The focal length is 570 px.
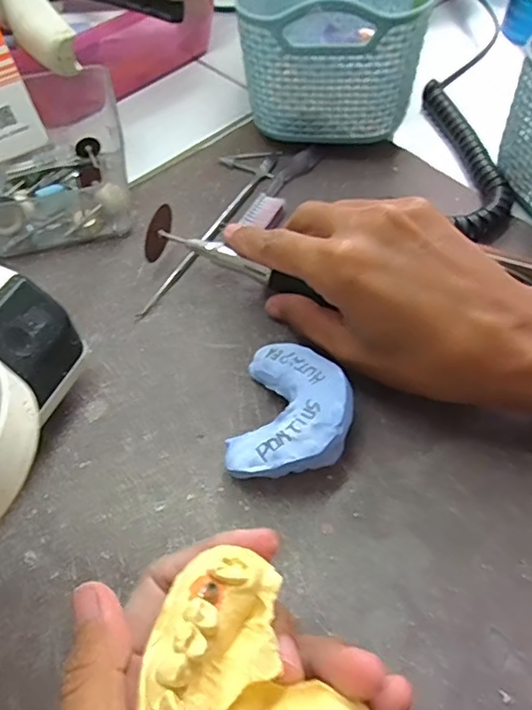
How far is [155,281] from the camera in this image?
0.33 meters

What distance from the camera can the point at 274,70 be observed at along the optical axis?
34.1 cm

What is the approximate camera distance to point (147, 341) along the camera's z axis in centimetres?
30.4

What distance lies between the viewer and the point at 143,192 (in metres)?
0.37

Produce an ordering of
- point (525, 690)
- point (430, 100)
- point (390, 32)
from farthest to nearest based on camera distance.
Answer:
point (430, 100) → point (390, 32) → point (525, 690)

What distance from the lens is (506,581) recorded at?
0.24 m

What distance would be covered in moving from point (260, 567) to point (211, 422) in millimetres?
108

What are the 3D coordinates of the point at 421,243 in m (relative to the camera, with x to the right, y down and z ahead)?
(0.065, -0.047, 0.243)

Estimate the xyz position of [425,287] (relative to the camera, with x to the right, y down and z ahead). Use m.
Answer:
(0.066, -0.028, 0.239)

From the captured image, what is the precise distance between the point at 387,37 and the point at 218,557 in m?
0.29

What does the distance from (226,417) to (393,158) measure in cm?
22.4

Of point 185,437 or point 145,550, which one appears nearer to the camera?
point 145,550

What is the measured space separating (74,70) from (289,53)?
5.02 inches

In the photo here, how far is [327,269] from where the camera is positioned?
0.24 m

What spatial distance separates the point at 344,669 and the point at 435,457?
0.417ft

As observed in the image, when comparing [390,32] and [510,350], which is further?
[390,32]

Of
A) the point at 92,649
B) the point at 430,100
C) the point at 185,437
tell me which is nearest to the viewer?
the point at 92,649

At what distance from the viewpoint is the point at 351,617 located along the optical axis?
0.23 meters

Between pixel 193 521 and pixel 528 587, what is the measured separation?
14.2 centimetres

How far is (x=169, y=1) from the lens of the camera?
36.3 centimetres

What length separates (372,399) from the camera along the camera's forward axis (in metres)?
0.29

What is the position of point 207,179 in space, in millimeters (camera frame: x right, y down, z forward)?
(-39, -117, 378)

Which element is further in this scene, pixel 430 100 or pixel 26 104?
pixel 430 100
